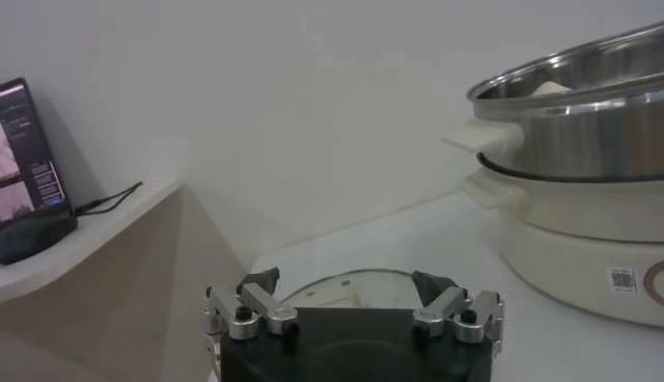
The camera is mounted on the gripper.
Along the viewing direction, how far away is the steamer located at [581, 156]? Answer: It's roughly 26.4 centimetres from the lens.
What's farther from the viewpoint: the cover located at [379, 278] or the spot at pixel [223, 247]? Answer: The spot at pixel [223, 247] lies farther out.
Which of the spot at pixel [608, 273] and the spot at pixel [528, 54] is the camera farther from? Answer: Farther: the spot at pixel [528, 54]
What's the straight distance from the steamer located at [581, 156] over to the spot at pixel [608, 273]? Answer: The distance is about 11.2 centimetres.
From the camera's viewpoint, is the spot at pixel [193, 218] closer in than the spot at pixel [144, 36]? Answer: No.
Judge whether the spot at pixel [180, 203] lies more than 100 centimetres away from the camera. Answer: No.
